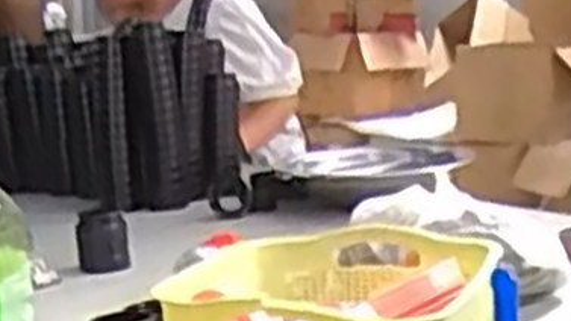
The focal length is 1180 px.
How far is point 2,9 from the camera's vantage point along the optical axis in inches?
111.44

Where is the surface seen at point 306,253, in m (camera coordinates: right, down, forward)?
(0.018, 0.080, 1.015)

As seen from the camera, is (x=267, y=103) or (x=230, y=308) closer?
(x=230, y=308)

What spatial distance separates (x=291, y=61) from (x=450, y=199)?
1.308 m

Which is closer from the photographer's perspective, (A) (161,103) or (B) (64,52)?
(A) (161,103)

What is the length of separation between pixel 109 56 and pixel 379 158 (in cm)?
47.3

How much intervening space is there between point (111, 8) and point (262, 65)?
1.921ft

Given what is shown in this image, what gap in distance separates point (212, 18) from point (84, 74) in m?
0.350

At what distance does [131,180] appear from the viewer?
1.949 m

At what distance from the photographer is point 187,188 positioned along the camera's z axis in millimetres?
1875

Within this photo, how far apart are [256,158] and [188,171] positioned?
0.247m

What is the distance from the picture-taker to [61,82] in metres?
2.080

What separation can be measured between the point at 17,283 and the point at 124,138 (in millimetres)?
1066

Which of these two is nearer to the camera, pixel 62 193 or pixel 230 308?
pixel 230 308

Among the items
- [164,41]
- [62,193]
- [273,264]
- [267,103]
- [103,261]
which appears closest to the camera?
[273,264]

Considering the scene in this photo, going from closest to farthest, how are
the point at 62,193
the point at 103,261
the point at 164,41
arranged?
1. the point at 103,261
2. the point at 164,41
3. the point at 62,193

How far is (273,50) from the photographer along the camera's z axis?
2328 mm

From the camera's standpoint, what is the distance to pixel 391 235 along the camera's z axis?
1013 mm

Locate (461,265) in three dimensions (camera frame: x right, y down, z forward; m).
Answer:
(0.128, 0.077, 0.858)

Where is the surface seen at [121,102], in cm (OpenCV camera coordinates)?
(-26.7, -9.5, 194.4)

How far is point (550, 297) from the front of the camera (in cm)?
107.8

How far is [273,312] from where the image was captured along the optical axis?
0.780 m

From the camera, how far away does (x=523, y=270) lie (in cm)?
103.4
